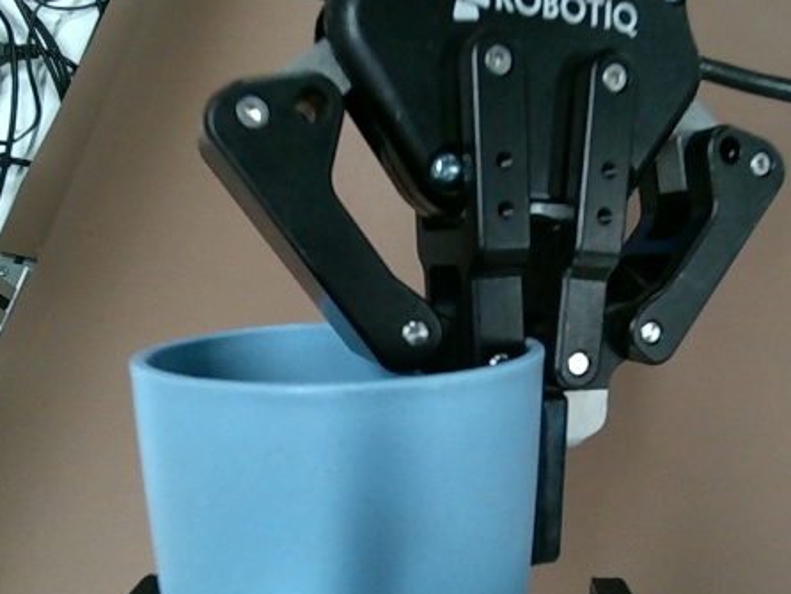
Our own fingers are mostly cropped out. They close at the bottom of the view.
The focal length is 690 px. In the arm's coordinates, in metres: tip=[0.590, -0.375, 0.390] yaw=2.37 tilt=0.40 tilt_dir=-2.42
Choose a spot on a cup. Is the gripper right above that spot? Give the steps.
Cup: pixel (337, 536)
Going straight down, the gripper lands at: (389, 590)
Error right in the picture: about -0.006 m
Error up in the picture: about 0.011 m
Picture right, in the arm's axes = (cos(yaw), sin(yaw)) = (cos(2.37), sin(2.37)) = (-0.717, 0.697)
Picture up, in the arm's axes = (-sin(yaw), cos(yaw)) = (-0.697, -0.717)
Move = error right * picture right + error up * picture up = -0.006 * (-0.717, 0.697) + 0.011 * (-0.697, -0.717) = (-0.003, -0.012) m
Goal = tip + move = (0.590, -0.375) + (-0.003, -0.012) = (0.587, -0.387) m
Distance to move = sqrt((-0.003)^2 + (-0.012)^2) = 0.012 m
Lined up (within 0.02 m)? 0.012 < 0.02, so yes
